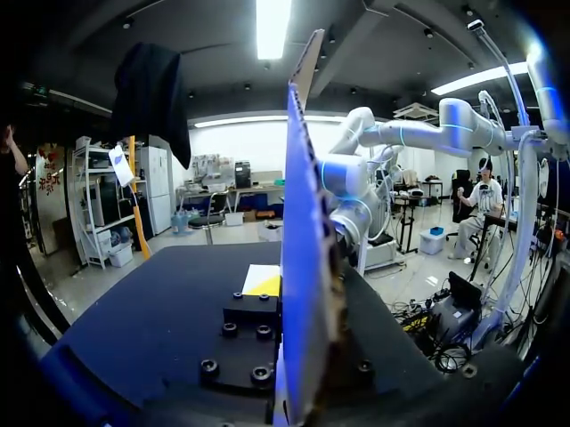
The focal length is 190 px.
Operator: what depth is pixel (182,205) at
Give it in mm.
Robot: roughly 4244 mm
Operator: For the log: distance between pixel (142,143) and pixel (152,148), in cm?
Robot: roughly 45.5 cm
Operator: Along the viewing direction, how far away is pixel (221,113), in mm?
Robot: roughly 4093 mm
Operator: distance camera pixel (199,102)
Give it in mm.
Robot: roughly 3965 mm
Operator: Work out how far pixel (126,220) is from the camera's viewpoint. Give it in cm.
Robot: roughly 233.5 cm
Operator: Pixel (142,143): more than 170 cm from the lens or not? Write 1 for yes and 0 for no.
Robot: 1
